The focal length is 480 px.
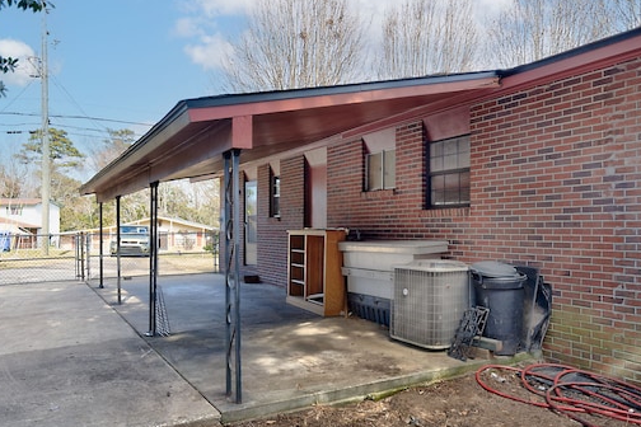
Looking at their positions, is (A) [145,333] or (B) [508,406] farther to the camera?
(A) [145,333]

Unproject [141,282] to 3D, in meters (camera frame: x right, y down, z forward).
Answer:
(-4.48, 1.76, 12.24)

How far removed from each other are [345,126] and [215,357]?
128 inches

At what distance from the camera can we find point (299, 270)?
340 inches

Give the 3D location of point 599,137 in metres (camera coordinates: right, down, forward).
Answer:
(2.65, -0.72, 4.39)

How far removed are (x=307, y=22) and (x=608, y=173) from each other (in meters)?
13.8

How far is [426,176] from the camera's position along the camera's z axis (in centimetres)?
657

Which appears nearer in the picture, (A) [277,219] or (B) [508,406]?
(B) [508,406]

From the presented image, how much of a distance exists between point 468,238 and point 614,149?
197 centimetres

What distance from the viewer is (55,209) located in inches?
1757

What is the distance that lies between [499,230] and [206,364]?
3.50 m

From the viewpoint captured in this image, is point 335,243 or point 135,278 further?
point 135,278

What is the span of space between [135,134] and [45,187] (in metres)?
22.7

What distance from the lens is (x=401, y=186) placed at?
273 inches

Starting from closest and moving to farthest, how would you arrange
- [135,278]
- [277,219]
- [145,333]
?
[145,333] → [277,219] → [135,278]

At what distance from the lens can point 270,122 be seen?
449 centimetres

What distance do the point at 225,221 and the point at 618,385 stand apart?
3719mm

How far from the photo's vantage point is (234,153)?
372 cm

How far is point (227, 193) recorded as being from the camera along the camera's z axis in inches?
151

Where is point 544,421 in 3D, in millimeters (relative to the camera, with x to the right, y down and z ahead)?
(1700, 1576, 3441)

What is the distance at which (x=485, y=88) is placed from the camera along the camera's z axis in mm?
5280

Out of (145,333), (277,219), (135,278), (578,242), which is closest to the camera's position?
(578,242)

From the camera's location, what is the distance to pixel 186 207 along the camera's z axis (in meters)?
48.3
